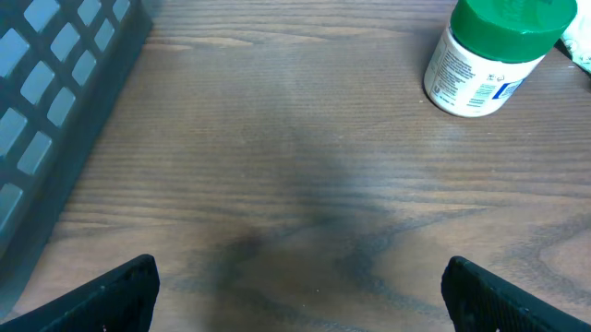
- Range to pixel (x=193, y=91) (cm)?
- 26.9 cm
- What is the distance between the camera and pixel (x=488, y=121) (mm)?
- 243 mm
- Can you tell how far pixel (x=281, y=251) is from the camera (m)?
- 0.200 m
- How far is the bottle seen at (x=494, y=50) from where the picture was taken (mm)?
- 187 mm
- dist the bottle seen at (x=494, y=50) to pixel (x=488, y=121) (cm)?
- 7.4 cm
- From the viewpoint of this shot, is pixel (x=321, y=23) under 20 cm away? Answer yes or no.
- No
